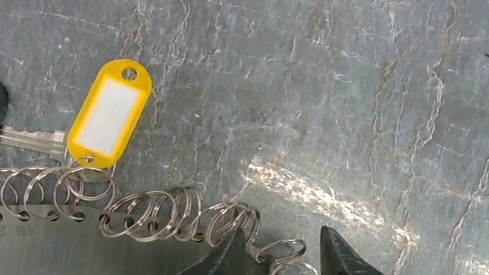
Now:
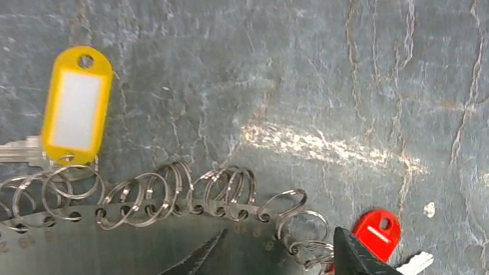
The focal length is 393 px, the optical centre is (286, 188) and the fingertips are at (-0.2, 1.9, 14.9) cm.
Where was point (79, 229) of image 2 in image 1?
[79, 230]
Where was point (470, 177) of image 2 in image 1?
[465, 265]
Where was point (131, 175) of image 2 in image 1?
[143, 189]
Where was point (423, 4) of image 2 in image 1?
[451, 94]
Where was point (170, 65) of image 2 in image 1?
[206, 95]
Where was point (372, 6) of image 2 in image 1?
[404, 85]
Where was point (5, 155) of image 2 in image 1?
[29, 143]
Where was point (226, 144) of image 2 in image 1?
[240, 180]
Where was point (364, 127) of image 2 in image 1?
[374, 194]
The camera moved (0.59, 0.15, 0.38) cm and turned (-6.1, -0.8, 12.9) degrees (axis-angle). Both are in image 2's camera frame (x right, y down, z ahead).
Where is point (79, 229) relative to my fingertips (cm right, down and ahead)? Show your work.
Same point in image 1: (79, 230)
Lens distortion: small
Without the rotation = (79, 230) rotated by (6.1, 0.8, -12.9) degrees = (98, 232)
Shift in x = 98 - 79 = 19 px
Pixels from centre = 98 - 286 = -188 px
Depth = (focal length * move right - pixels from centre * move ahead) / shift = (393 * 0.59 - (-188) * 0.38) / 19 = (231.87 - (-71.44)) / 19 = 303.31 / 19 = 16.0 cm
Right of the camera = (x - centre x) * depth / focal length = (79 - 286) * 16.0 / 393 = -8.4 cm
Down from the camera = (y - centre y) * depth / focal length = (229 - 188) * 16.0 / 393 = 1.7 cm
Offset = (right, down, depth) - fingertips = (-8.4, 1.7, 16.0) - (-0.2, 1.9, 14.9) = (-8.2, -0.2, 1.1) cm
Would closing now pinch that exact spot? no
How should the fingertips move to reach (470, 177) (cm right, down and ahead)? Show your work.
Same point in image 1: (465, 265)
Lens distortion: small
Without the rotation = (465, 265) rotated by (6.1, 0.8, -12.9) degrees = (478, 181)
Shift in x = 478 - 470 = 8 px, too small to triangulate
Estimated depth: about 19.9 cm
Right of the camera = (x - centre x) * depth / focal length = (470 - 286) * 19.9 / 393 = 9.3 cm
Down from the camera = (y - centre y) * depth / focal length = (177 - 188) * 19.9 / 393 = -0.6 cm
Offset = (right, down, depth) - fingertips = (9.3, -0.6, 19.9) - (-0.2, 1.9, 14.9) = (9.5, -2.5, 5.0) cm
Would closing now pinch that exact spot? no
